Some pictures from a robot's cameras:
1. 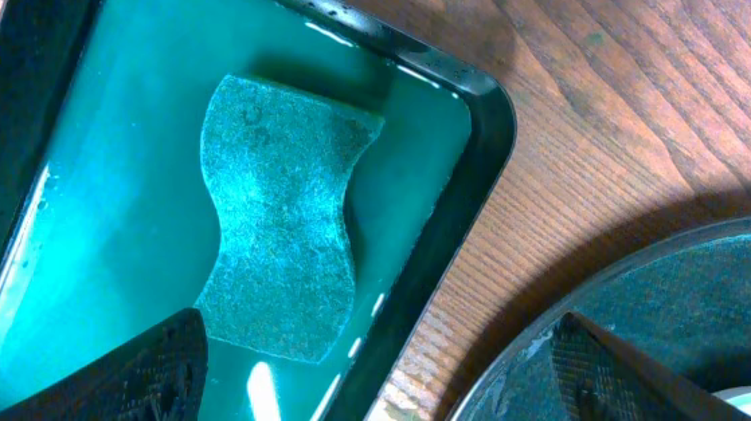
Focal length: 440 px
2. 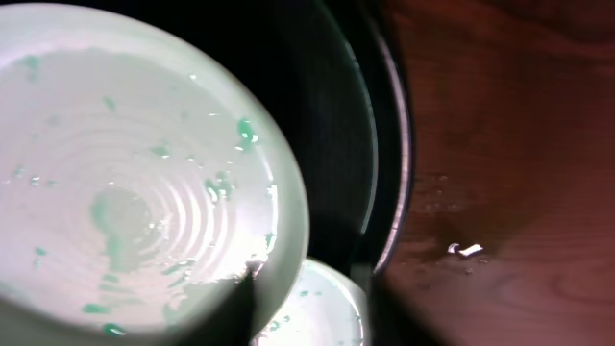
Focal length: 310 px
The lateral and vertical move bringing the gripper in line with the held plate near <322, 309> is 1.2 centimeters right and 10.7 centimeters down.
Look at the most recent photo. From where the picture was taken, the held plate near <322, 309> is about 21.7 centimeters away.
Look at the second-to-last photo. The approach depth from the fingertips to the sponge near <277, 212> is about 8.6 centimeters.
